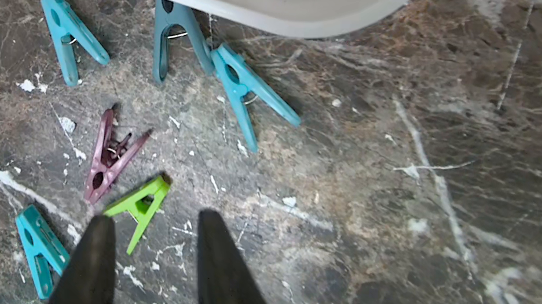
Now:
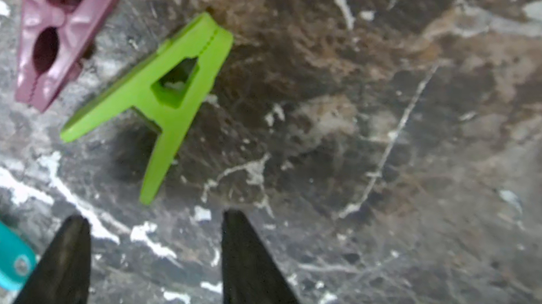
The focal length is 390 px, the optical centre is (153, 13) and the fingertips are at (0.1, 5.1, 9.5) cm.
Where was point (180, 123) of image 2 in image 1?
[145, 220]
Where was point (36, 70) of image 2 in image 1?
[93, 186]
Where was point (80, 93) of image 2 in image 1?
[109, 198]
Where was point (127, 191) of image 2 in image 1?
[123, 247]
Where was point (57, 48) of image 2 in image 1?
[102, 179]
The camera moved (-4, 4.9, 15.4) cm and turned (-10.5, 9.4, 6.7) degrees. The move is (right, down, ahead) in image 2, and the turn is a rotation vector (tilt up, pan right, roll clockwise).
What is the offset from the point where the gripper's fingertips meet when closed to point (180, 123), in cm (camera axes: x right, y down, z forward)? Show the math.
In image 1: (145, 220)
Lens distortion: small
Corrected for the turn = (145, 220) rotated by (10.5, -9.4, -6.7) degrees = (102, 141)
Parallax in x = 102 - 180 = -78 px
Pixels from centre = 102 - 153 = -51 px
Depth = (focal length × move right - pixels from centre × move ahead) / parallax = (390 × (-4) - (-51) × 15.4) / (-78) = (-1560 - (-785.4)) / (-78) = -774.6 / (-78) = 9.9 cm
Right of the camera ≈ 0.7 cm
Down from the camera ≈ 2.6 cm
Offset = (right, down, depth) - fingertips = (0.7, 2.6, 9.9) - (0.1, 5.1, 9.5) = (0.6, -2.5, 0.4) cm
Would the fingertips close on that exact spot? no
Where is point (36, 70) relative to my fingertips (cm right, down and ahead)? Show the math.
In image 1: (93, 186)
Lens distortion: small, but non-square pixels can throw off triangulation
Depth ≈ 9.4 cm
Right of the camera = (x - centre x) × depth / focal length = (36 - 153) × 9.4 / 390 = -2.8 cm
Down from the camera = (y - centre y) × depth / focal length = (70 - 13) × 9.4 / 390 = 1.4 cm
Offset = (right, down, depth) - fingertips = (-2.8, 1.4, 9.4) - (0.1, 5.1, 9.5) = (-2.9, -3.7, -0.1) cm
Would the fingertips close on that exact spot? no
